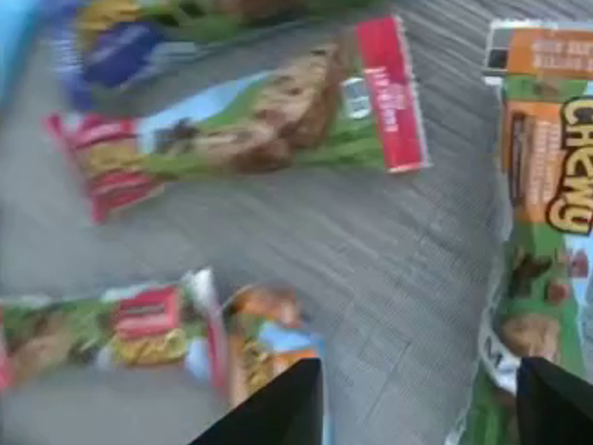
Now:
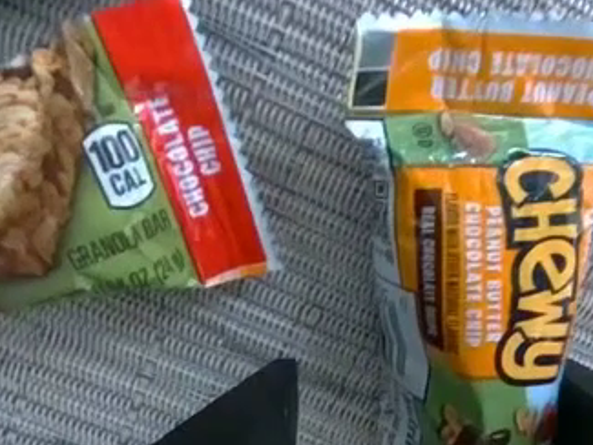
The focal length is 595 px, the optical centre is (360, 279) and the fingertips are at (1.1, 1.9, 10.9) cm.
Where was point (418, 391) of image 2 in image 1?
[506, 237]
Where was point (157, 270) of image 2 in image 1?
[367, 155]
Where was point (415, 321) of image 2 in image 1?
[507, 192]
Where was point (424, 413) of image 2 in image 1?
[506, 251]
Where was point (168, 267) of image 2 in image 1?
[372, 154]
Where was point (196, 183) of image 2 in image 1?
[392, 113]
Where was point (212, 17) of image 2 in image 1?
[414, 29]
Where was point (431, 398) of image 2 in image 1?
[511, 241]
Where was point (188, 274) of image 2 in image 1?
[381, 162]
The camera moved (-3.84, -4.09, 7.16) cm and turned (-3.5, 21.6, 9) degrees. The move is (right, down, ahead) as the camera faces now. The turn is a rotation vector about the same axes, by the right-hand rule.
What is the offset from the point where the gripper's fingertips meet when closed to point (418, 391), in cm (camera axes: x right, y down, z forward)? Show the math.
Match in image 1: (506, 237)
Lens distortion: small
Corrected for the turn = (506, 237) rotated by (3.5, -21.6, -9) degrees = (268, 197)
Parallax in y = 197 - 391 = -194 px
Pixels from centre = 197 - 279 = -82 px
Depth = (focal length * move down - pixels from centre * move ahead) / parallax = (595 * (-4.09) - (-82) * 7.16) / (-194) = (-2433.55 - (-587.12)) / (-194) = -1846.43 / (-194) = 9.5 cm
Right of the camera = (x - centre x) * depth / focal length = (418 - 360) * 9.5 / 595 = 0.9 cm
Down from the camera = (y - centre y) * depth / focal length = (391 - 279) * 9.5 / 595 = 1.8 cm
From the fingertips = (right, down, depth) - fingertips = (0.9, 1.8, 9.5) - (1.1, 1.9, 10.9) = (-0.2, -0.1, -1.4) cm
Between the fingers? yes
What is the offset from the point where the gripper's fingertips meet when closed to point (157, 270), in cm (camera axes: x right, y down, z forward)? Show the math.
Match in image 1: (367, 155)
Lens distortion: small
Corrected for the turn = (367, 155) rotated by (3.5, -21.6, -9) degrees = (106, 124)
Parallax in y = 124 - 270 = -146 px
Pixels from centre = 124 - 279 = -155 px
Depth = (focal length * move down - pixels from centre * move ahead) / parallax = (595 * (-4.09) - (-155) * 7.16) / (-146) = (-2433.55 - (-1109.8)) / (-146) = -1323.75 / (-146) = 9.1 cm
Right of the camera = (x - centre x) * depth / focal length = (157 - 360) * 9.1 / 595 = -3.1 cm
Down from the camera = (y - centre y) * depth / focal length = (270 - 279) * 9.1 / 595 = -0.1 cm
From the fingertips = (right, down, depth) - fingertips = (-3.1, -0.1, 9.1) - (1.1, 1.9, 10.9) = (-4.2, -2.0, -1.8) cm
Between the fingers? no
